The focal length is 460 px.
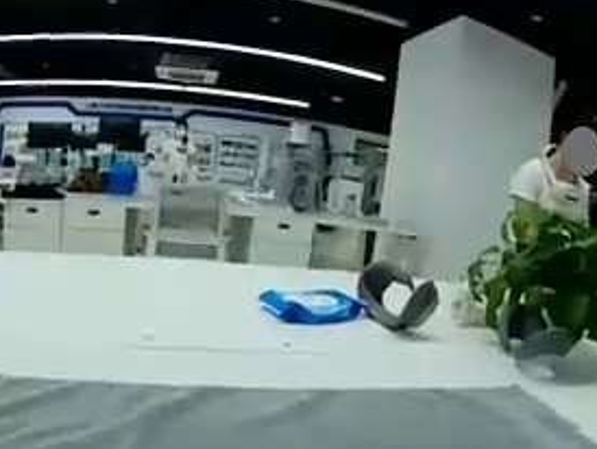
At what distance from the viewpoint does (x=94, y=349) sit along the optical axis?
0.54m

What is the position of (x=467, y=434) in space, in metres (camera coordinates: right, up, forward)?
(0.189, -0.224, 0.444)

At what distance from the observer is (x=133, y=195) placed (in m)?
3.38

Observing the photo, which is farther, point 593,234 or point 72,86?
point 72,86

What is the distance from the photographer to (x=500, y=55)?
3495 millimetres

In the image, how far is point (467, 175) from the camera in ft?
11.39

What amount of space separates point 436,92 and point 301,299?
3335 mm

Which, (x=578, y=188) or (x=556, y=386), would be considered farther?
(x=578, y=188)

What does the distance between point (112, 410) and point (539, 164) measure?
6.087 feet

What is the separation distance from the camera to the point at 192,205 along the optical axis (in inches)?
113.49

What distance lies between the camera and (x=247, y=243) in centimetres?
299.8

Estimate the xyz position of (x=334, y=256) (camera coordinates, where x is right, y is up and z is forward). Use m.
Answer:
(0.333, -0.292, 4.291)

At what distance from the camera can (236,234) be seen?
3042 mm

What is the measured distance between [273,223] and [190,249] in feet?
1.83

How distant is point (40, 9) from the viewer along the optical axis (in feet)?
13.53

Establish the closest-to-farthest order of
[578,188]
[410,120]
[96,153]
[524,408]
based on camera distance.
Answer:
[524,408] < [578,188] < [410,120] < [96,153]

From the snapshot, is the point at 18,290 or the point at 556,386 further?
the point at 18,290

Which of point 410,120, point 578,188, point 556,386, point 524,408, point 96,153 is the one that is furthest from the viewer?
point 96,153

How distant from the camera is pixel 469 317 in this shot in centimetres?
88.5

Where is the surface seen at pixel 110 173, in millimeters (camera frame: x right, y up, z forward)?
(-1476, 448, 3434)

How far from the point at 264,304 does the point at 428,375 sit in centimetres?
33.9

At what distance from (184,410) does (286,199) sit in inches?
134.61

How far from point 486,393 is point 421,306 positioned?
23.6 cm
